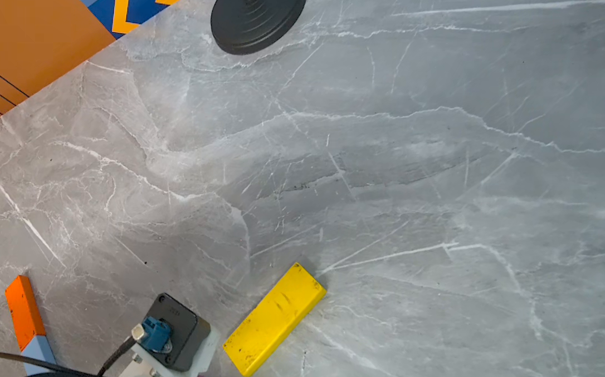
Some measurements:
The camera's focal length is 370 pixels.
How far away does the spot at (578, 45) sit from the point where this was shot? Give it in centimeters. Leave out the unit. 33.3
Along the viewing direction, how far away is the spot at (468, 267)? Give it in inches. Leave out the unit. 11.5
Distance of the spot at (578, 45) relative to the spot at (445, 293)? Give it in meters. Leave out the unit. 0.192
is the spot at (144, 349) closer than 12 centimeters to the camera Nope.
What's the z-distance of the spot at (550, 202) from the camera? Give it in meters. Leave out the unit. 0.298
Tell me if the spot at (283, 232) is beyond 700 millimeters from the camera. Nope.
